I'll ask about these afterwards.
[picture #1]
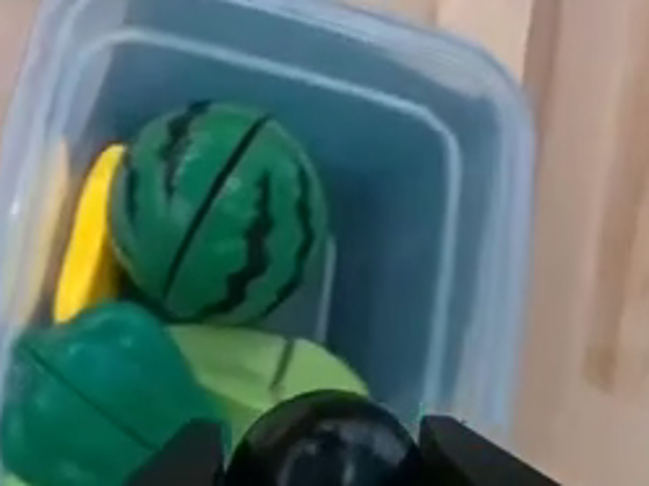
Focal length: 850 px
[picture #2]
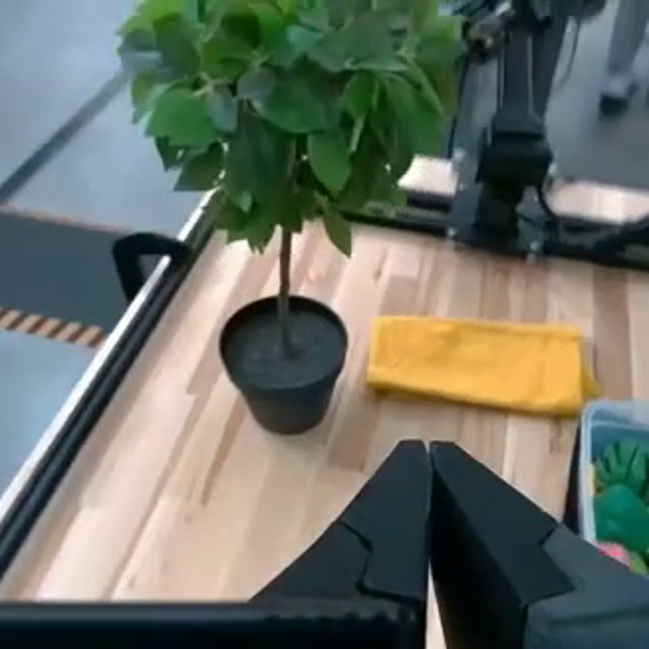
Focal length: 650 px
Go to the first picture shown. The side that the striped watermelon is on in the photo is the left.
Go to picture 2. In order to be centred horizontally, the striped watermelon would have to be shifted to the left.
